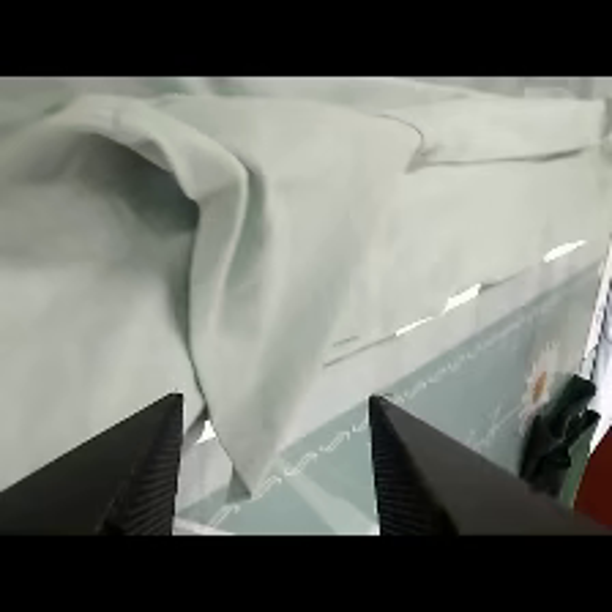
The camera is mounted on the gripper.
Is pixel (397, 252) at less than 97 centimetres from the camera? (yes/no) yes
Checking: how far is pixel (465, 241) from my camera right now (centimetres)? 49.3 centimetres
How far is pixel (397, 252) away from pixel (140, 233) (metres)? 0.206 metres
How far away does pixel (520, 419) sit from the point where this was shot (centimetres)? 73.9 centimetres
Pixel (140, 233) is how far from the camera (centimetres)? 25.0 centimetres
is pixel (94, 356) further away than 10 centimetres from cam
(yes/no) yes
